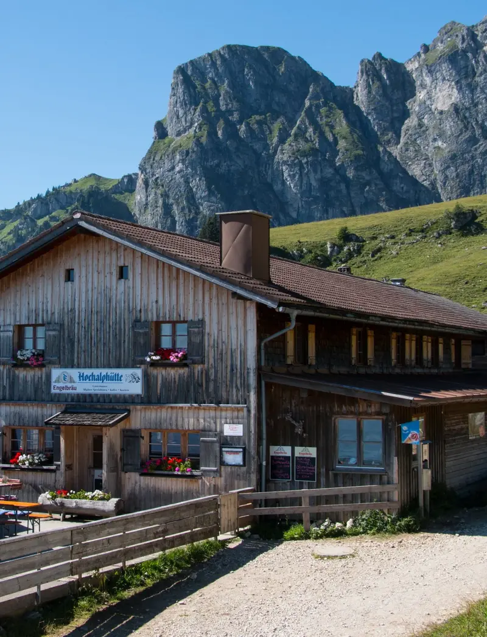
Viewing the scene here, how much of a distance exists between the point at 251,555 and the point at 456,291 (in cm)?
5275

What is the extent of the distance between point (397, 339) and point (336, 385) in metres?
7.68

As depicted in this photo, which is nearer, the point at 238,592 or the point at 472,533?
the point at 238,592

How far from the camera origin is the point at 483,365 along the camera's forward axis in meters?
29.5

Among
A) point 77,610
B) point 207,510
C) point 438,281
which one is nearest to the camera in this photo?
point 77,610

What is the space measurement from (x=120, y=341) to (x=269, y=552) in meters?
6.77

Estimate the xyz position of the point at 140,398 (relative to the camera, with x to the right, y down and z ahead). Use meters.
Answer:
(-2.48, 1.92, 17.83)

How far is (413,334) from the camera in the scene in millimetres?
23812

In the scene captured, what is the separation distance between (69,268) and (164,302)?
10.0ft

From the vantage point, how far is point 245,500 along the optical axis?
15750 mm

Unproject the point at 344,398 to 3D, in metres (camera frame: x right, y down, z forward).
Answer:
(2.17, 1.72, 15.96)

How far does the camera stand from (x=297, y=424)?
16312 mm

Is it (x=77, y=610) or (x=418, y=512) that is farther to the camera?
(x=418, y=512)

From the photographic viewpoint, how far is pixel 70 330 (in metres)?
18.9

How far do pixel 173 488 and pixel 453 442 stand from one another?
7.65 metres

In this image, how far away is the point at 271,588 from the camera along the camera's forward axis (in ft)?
38.0

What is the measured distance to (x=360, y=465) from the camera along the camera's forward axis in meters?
15.8

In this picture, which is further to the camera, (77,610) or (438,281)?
(438,281)

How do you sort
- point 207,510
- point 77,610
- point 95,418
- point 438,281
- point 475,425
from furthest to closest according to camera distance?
point 438,281 → point 475,425 → point 95,418 → point 207,510 → point 77,610

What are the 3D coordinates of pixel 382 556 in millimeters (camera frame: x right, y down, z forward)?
(2463, 4214, 13125)

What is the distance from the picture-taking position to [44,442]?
1917 cm

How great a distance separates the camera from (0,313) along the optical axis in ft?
65.2

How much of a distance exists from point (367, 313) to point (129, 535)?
945cm
